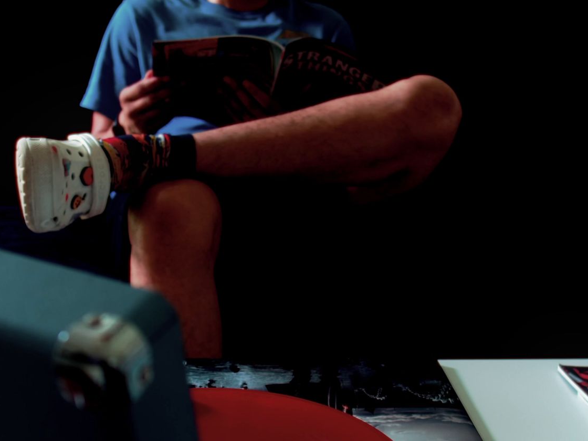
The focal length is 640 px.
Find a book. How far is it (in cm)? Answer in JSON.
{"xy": [256, 75], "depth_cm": 92.8}
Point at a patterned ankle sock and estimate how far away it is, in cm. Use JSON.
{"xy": [148, 159], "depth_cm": 75.4}
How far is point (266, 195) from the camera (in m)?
0.81
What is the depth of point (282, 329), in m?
0.85
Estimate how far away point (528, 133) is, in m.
1.04
